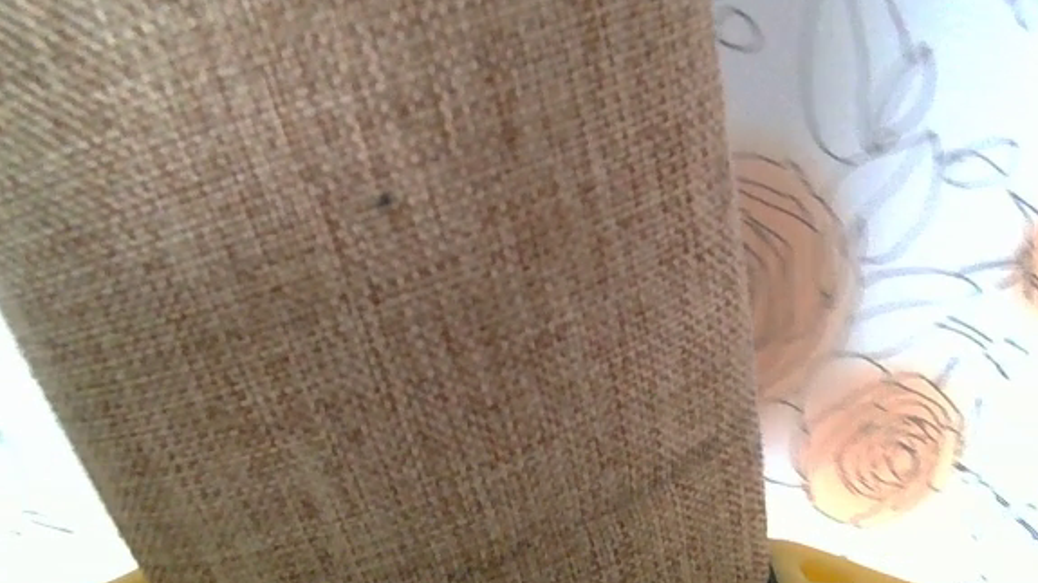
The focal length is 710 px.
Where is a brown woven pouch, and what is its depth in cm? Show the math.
Location: (394, 304)
Opposite edges: (9, 321), (746, 321)
Apparent size = 746 - 9 = 737 px
Real size: about 6.3 cm
Distance = focal length * real size / apparent size = 710 * 6.3 / 737 = 6.1 cm
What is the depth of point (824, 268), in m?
0.096
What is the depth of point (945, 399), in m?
0.107
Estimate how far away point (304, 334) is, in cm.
5.6
